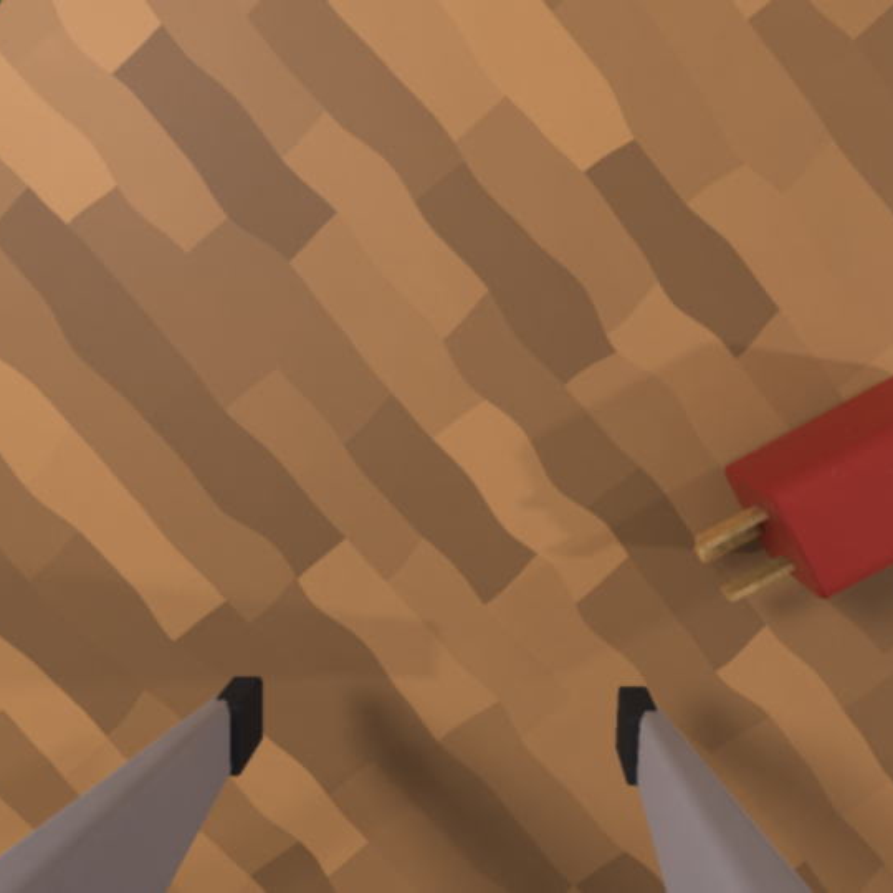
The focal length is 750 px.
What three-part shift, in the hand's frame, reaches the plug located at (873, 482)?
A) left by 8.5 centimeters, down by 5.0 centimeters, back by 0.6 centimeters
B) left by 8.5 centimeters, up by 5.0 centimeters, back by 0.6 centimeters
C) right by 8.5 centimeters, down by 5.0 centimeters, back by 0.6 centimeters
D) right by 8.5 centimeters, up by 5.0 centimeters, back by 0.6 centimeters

D)

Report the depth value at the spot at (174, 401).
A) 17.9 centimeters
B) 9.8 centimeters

A)

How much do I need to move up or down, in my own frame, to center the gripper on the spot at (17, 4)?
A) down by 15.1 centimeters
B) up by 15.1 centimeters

B)

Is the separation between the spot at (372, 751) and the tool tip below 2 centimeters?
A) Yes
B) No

B)

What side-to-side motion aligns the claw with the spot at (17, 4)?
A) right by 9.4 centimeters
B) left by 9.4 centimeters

B)

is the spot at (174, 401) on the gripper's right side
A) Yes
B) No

B)

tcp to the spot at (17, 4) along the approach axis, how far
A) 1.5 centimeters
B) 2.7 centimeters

B)

